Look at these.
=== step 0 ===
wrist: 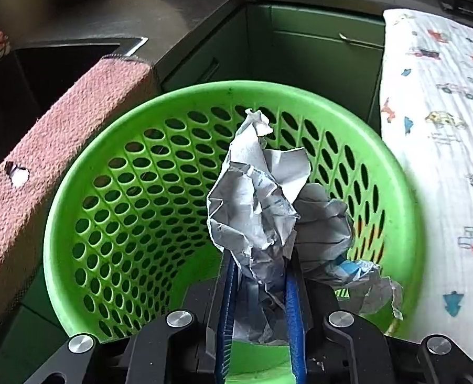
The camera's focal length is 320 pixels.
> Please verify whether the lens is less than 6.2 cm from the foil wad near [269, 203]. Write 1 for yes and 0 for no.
0
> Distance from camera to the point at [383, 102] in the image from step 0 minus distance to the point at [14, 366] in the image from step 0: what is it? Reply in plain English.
From the viewpoint, the point at [383, 102] in the image from step 0 is farther than the point at [14, 366] in the image from step 0 by approximately 13.3 cm.
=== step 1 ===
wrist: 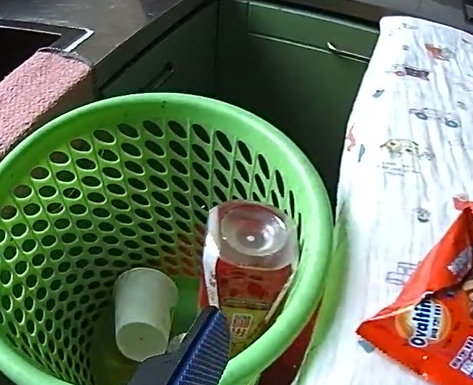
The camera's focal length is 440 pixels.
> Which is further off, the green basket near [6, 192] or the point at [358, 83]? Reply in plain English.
Measured from the camera, the farther of the green basket near [6, 192] and the point at [358, 83] is the point at [358, 83].
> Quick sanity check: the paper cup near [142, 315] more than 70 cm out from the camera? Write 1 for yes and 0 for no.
0
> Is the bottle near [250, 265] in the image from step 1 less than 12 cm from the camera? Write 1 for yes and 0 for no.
0
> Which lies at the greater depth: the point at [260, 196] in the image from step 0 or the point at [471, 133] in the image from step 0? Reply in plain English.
Given the point at [260, 196] in the image from step 0 and the point at [471, 133] in the image from step 0, the farther one from the lens is the point at [471, 133] in the image from step 0.
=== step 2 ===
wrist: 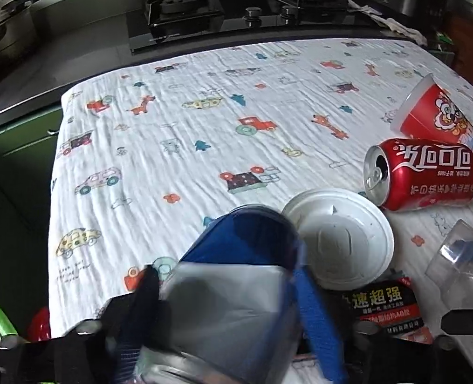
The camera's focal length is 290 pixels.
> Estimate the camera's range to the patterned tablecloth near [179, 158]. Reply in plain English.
The distance between the lens and the patterned tablecloth near [179, 158] is 29.6 cm.
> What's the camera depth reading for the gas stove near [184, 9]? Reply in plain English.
Along the camera's viewing axis, the gas stove near [184, 9] is 65.6 cm out.
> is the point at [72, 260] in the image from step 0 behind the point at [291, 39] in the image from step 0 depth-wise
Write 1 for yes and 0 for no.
0
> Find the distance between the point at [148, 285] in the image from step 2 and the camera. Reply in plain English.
The point at [148, 285] in the image from step 2 sits 10.0 cm from the camera.
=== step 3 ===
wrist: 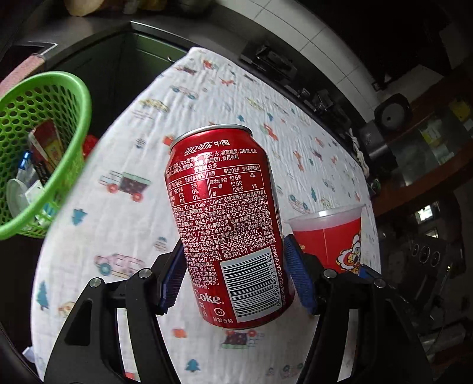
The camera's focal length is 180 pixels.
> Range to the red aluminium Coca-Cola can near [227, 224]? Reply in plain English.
The red aluminium Coca-Cola can near [227, 224] sits 7.9 cm from the camera.
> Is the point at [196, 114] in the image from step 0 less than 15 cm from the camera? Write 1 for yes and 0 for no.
0
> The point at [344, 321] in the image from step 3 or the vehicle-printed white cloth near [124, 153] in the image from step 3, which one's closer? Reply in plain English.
Between the vehicle-printed white cloth near [124, 153] in the image from step 3 and the point at [344, 321] in the image from step 3, the one more in the foreground is the point at [344, 321] in the image from step 3.
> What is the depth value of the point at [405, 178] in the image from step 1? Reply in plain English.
The camera sees the point at [405, 178] in the image from step 1 at a depth of 34.2 cm.
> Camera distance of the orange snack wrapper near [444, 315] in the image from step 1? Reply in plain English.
The depth of the orange snack wrapper near [444, 315] in the image from step 1 is 21.7 cm.
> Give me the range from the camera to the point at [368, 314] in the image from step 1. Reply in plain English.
The point at [368, 314] in the image from step 1 has a depth from the camera of 25.6 cm.
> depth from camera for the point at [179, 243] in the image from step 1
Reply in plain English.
In camera coordinates, the point at [179, 243] in the image from step 1 has a depth of 48.8 cm.
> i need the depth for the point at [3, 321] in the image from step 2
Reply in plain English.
The camera sees the point at [3, 321] in the image from step 2 at a depth of 16.3 cm.
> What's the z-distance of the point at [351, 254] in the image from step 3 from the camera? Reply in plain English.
Relative to the camera, the point at [351, 254] in the image from step 3 sits at a depth of 14.0 cm.
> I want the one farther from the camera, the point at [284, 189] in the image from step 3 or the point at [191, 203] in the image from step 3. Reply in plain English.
Of the point at [284, 189] in the image from step 3 and the point at [191, 203] in the image from step 3, the one with the larger depth is the point at [284, 189] in the image from step 3.
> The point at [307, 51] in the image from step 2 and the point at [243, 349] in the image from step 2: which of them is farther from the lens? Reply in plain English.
Of the point at [307, 51] in the image from step 2 and the point at [243, 349] in the image from step 2, the camera is farther from the point at [307, 51] in the image from step 2.
